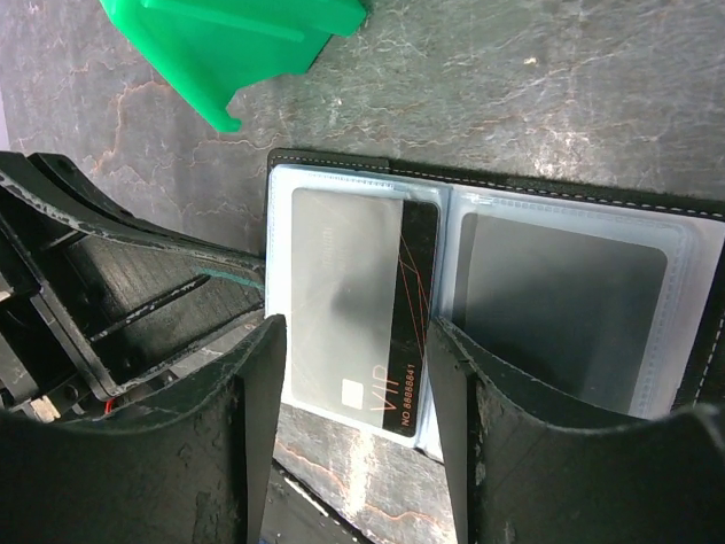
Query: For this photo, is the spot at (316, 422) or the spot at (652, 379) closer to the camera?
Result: The spot at (652, 379).
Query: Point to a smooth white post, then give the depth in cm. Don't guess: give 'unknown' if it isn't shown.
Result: unknown
